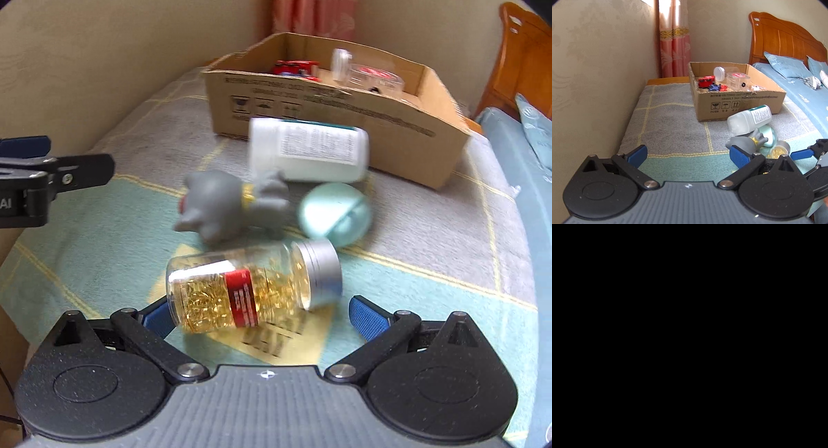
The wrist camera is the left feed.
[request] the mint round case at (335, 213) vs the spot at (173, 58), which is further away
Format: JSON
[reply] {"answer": "spot at (173, 58)"}
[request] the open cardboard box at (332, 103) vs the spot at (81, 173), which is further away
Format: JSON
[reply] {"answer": "open cardboard box at (332, 103)"}
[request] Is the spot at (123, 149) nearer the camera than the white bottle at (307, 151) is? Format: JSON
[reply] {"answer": false}
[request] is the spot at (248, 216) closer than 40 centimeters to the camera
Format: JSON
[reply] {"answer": true}
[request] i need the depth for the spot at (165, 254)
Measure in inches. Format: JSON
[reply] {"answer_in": 7.2}
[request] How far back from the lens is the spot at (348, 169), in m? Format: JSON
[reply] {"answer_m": 0.168}
